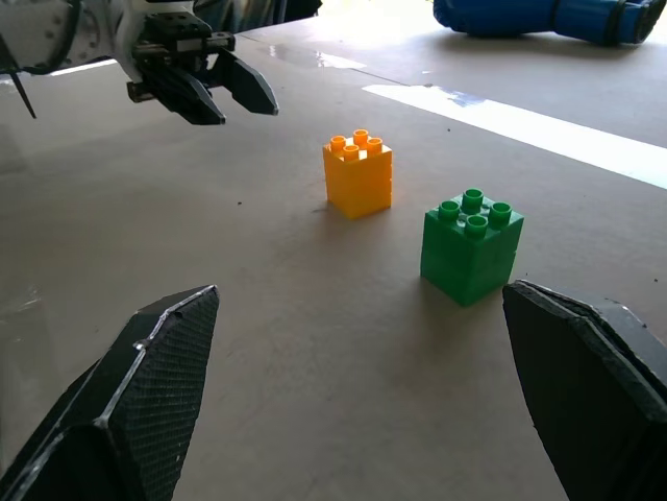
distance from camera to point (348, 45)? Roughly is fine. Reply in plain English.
59 cm, roughly.
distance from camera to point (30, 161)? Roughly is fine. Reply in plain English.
36 cm, roughly.
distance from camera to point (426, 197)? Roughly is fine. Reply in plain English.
26 cm, roughly.
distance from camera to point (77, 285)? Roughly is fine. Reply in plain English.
22 cm, roughly.
